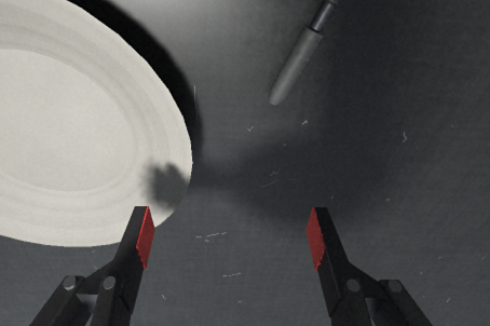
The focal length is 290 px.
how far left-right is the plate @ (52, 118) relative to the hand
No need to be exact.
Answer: The lateral offset of the plate @ (52, 118) from the gripper fingertips is 10 cm left.
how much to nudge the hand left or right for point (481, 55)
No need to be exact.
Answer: The side offset from the fingertips to point (481, 55) works out to 13 cm right.
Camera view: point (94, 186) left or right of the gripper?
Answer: For alignment with point (94, 186), the direction of travel is left.
